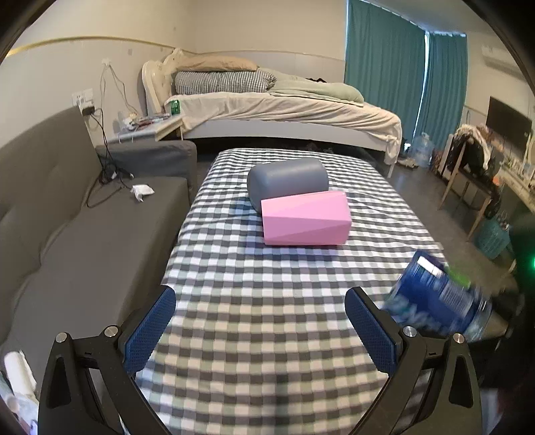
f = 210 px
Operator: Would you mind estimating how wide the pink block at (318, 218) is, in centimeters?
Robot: Around 5.7 centimeters.
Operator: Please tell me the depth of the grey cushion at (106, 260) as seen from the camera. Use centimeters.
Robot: Around 45.9 centimeters.
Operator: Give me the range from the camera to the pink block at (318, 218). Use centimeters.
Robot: Around 21.1 centimeters.
